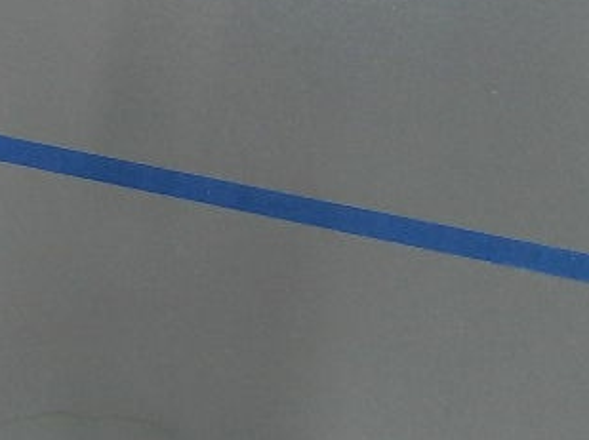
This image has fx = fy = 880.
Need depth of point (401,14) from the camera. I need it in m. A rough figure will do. Around 0.34 m
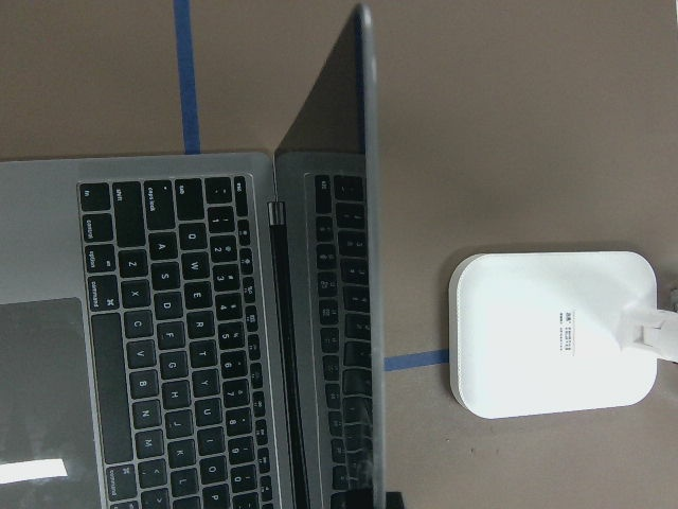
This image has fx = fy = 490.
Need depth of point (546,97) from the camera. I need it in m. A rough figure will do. Around 0.38 m
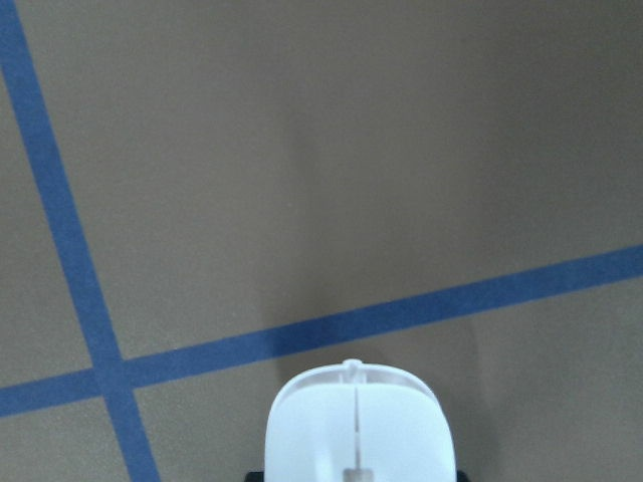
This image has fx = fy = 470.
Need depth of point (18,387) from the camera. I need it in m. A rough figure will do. Around 0.17 m
